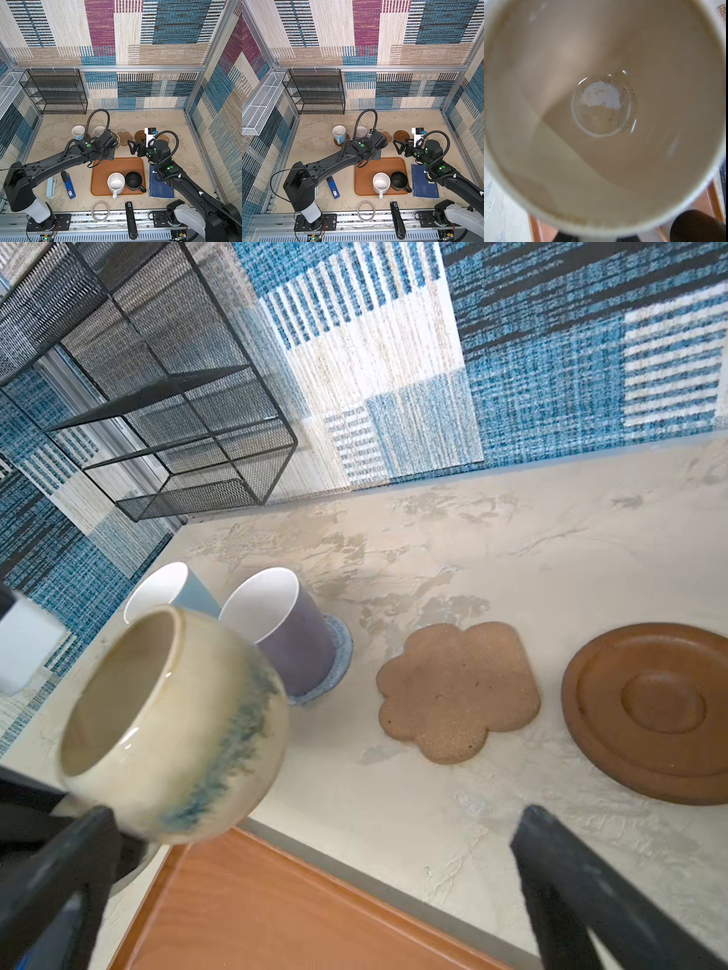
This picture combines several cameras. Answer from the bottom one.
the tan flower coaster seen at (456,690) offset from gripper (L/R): 11.3 cm to the right
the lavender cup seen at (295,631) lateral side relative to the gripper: Left
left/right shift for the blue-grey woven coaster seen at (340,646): 2.8 cm to the right
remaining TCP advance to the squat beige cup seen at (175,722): 6.4 cm
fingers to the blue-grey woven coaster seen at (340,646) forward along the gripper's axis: 29.0 cm
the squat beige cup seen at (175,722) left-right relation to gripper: Left
